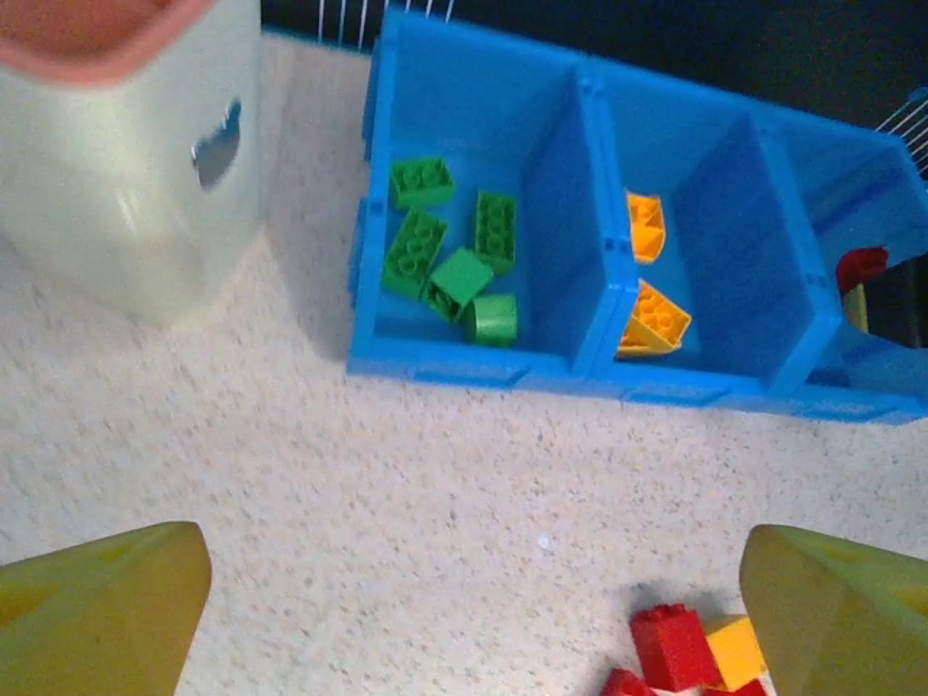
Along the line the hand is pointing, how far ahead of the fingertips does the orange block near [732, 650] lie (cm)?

Approx. 15.7 centimeters

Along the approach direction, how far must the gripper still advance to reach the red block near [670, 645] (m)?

Approx. 0.151 meters

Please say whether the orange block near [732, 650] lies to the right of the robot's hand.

Yes

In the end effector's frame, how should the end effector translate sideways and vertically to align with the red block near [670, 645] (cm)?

Right: 11.9 centimeters; down: 23.8 centimeters

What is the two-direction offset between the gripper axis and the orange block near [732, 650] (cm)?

Right: 16.1 centimeters; down: 24.9 centimeters

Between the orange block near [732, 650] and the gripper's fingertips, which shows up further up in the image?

The gripper's fingertips

